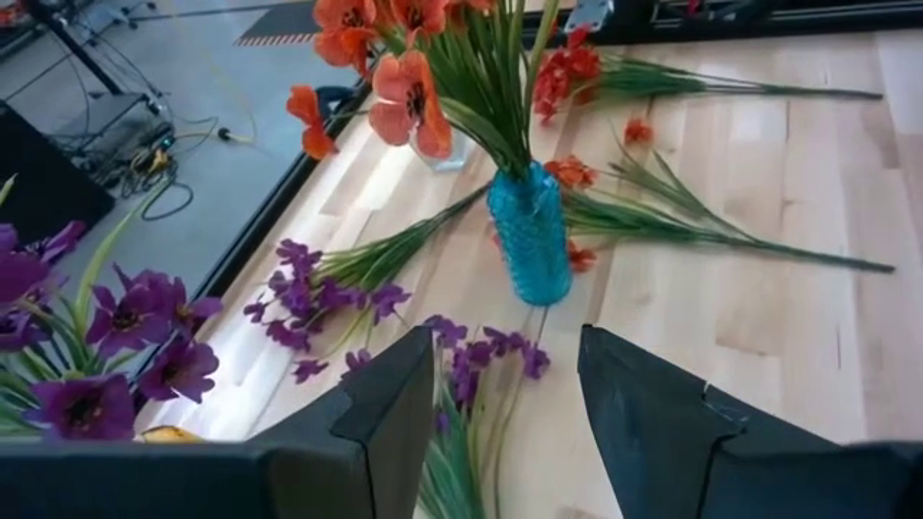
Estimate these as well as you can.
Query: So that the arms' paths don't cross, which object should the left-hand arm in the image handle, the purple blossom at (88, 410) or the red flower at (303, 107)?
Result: the purple blossom
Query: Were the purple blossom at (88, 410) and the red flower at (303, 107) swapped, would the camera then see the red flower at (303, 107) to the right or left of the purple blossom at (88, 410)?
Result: left
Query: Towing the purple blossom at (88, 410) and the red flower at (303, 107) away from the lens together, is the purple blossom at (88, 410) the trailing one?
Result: yes
